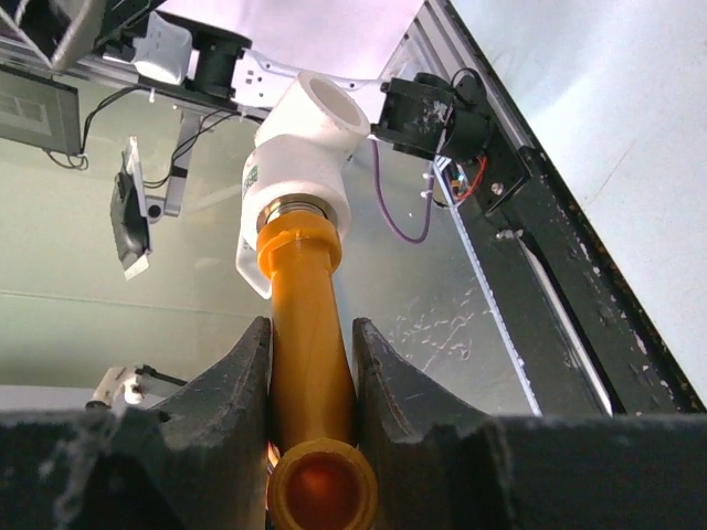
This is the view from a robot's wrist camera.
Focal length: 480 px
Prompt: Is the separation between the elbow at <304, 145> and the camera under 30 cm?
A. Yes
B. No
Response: A. Yes

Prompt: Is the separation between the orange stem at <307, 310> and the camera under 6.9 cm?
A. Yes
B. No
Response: B. No

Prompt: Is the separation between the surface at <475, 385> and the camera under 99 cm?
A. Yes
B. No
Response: A. Yes

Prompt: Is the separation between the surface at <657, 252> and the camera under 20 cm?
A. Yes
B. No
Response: B. No

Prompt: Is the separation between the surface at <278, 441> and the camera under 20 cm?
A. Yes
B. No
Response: A. Yes

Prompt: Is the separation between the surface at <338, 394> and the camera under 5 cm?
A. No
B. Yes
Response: A. No

